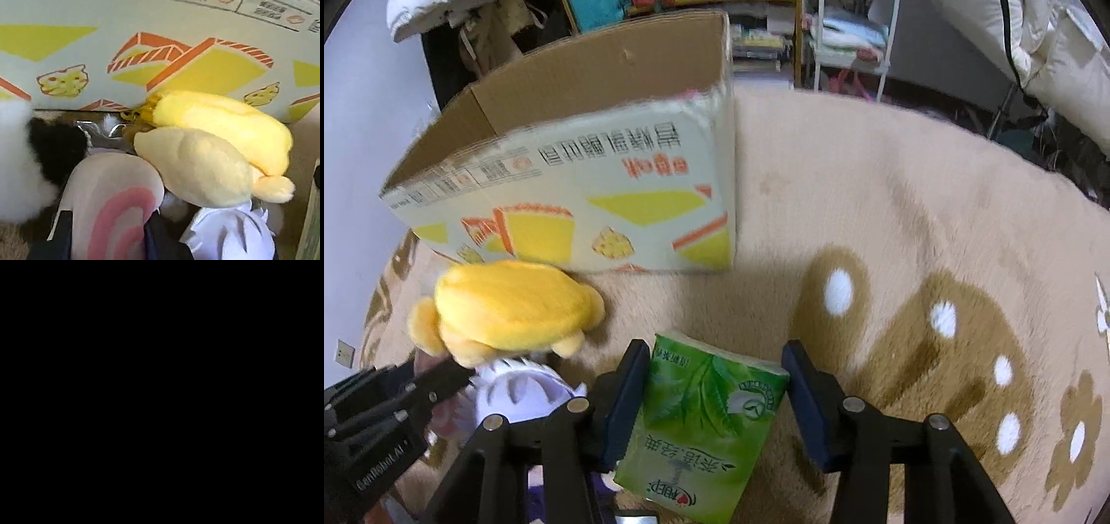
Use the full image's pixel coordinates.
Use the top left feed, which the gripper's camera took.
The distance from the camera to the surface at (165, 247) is 0.093 metres.
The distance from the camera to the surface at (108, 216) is 0.103 metres.
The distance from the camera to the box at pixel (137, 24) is 0.123 metres.
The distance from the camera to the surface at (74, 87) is 0.154 metres.
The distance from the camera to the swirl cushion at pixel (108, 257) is 0.097 metres.
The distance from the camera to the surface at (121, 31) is 0.124 metres.
